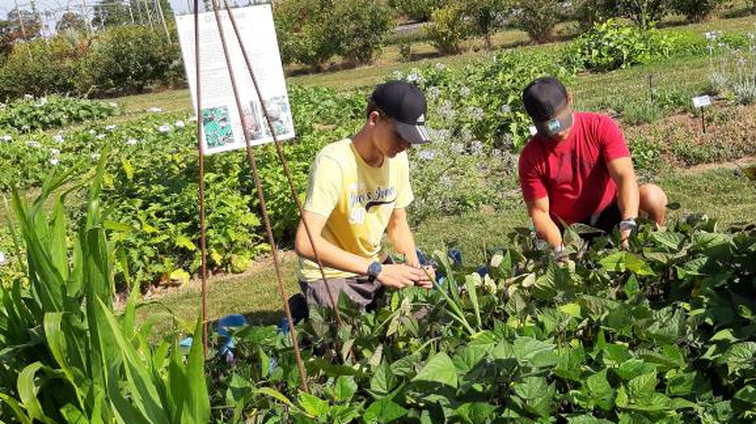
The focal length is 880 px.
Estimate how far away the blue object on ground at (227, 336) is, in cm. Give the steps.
Opposite edges: (242, 314), (221, 351)
True size ≈ 12.2 cm
Apparent size = sqrt((242 - 221)^2 + (351 - 314)^2) = 43 px
Distance from the camera = focal length * true size / apparent size = 880 * 12.2 / 43 = 249.7 cm
